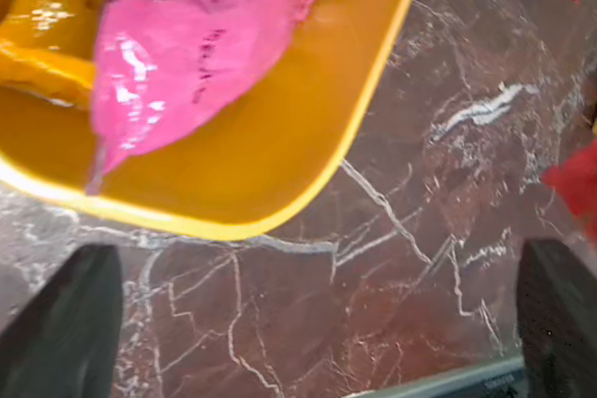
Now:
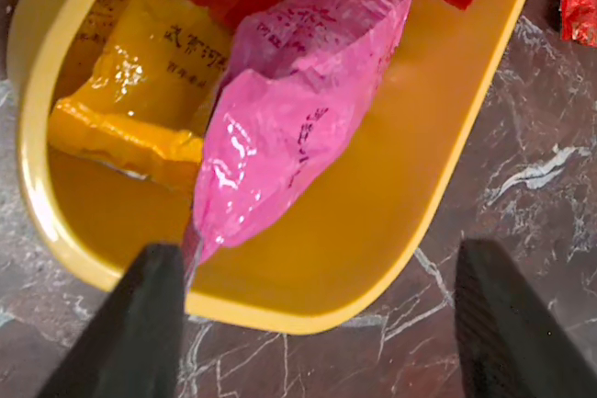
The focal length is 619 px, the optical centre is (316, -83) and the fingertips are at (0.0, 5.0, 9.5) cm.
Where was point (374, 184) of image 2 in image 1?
[301, 111]
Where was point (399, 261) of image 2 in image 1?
[323, 174]
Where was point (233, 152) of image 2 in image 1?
[129, 67]
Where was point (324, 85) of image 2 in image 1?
[218, 8]
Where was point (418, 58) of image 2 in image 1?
out of view
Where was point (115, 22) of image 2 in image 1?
out of view
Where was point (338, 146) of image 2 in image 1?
[246, 68]
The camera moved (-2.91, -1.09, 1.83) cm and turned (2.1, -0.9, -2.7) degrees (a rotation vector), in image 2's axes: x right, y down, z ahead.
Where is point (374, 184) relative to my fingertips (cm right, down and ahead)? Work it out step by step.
Same point in image 1: (301, 111)
Lens distortion: small
With the camera's turn undone = (301, 111) rotated by (-2.1, 0.9, 2.7) degrees = (301, 135)
Parallax in x = 301 - 374 = -73 px
Pixels from centre = 301 - 316 = -15 px
Depth = (focal length * move right - pixels from centre * move ahead) / parallax = (619 * (-2.91) - (-15) * 1.83) / (-73) = (-1801.29 - (-27.45)) / (-73) = -1773.84 / (-73) = 24.3 cm
Right of the camera ~ 2.3 cm
Down from the camera ~ 9.8 cm
Offset = (right, down, depth) - fingertips = (2.3, 9.8, 24.3) - (0.0, 5.0, 9.5) = (2.3, 4.8, 14.8) cm
Between the fingers? no
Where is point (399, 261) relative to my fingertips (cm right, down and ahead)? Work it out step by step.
Same point in image 1: (323, 174)
Lens distortion: small
With the camera's turn undone = (323, 174) rotated by (-2.1, 0.9, 2.7) degrees = (320, 201)
Parallax in x = 320 - 399 = -79 px
Pixels from centre = 320 - 316 = 4 px
Depth = (focal length * move right - pixels from centre * move ahead) / parallax = (619 * (-2.91) - 4 * 1.83) / (-79) = (-1801.29 - 7.32) / (-79) = -1808.61 / (-79) = 22.9 cm
Right of the camera ~ 3.1 cm
Down from the camera ~ 11.9 cm
Offset = (right, down, depth) - fingertips = (3.1, 11.9, 22.9) - (0.0, 5.0, 9.5) = (3.1, 6.9, 13.4) cm
Between the fingers? no
